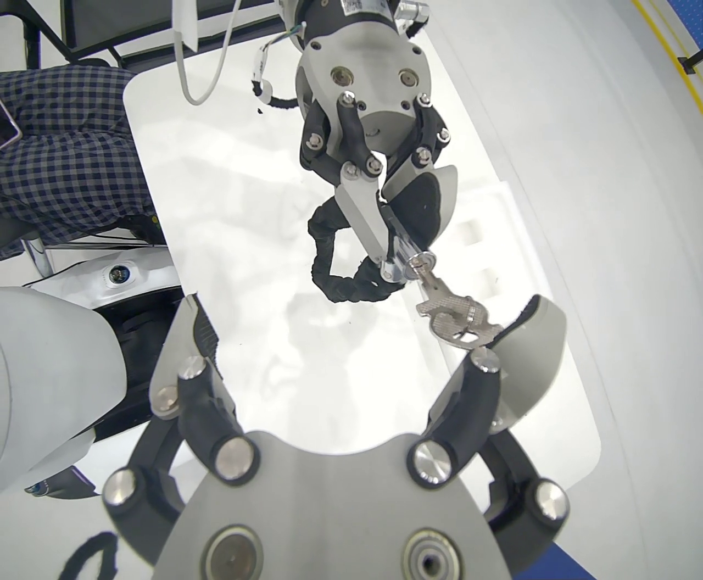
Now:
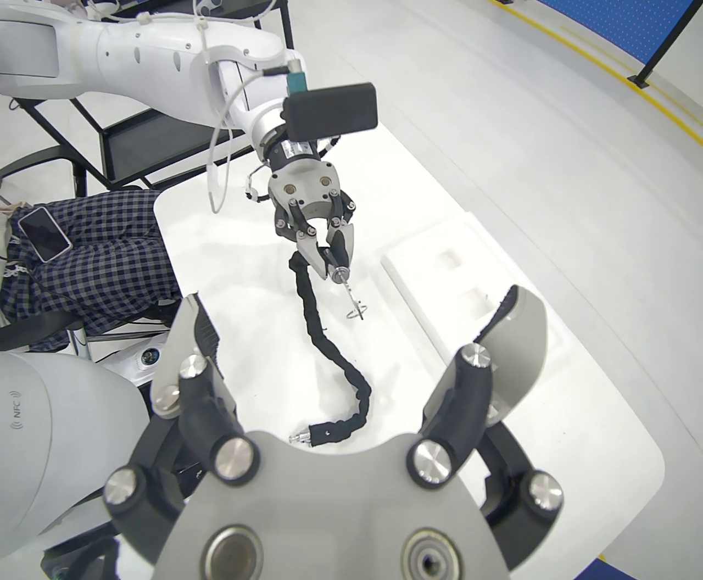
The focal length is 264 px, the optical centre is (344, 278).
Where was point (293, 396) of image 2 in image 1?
[281, 350]
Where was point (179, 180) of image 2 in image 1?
[156, 56]
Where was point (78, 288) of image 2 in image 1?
[31, 191]
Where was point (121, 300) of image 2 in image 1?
[83, 210]
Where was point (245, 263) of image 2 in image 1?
[237, 192]
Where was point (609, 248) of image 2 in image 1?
[602, 235]
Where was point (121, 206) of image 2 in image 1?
[82, 87]
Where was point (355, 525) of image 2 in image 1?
on the gripper
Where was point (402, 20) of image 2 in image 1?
out of view
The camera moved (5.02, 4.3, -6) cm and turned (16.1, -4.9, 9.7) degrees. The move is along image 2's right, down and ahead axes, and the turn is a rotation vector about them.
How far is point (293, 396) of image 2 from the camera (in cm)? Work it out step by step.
Match in image 1: (281, 350)
Lens distortion: small
Without the rotation = (281, 350) rotated by (-16.1, 4.9, -9.7) degrees = (319, 446)
Shift in y = 446 - 396 = 50 px
Pixels from centre = 446 - 278 = 168 px
Depth = (focal length * move down - pixels from centre * move ahead) / shift = (264 * 4.3 - 168 * (-6)) / 50 = (1135.2 - (-1008)) / 50 = 2143.2 / 50 = 42.9 cm
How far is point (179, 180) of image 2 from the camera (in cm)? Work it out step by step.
Match in image 1: (156, 56)
Lens distortion: too large to triangulate
Depth: about 120.2 cm
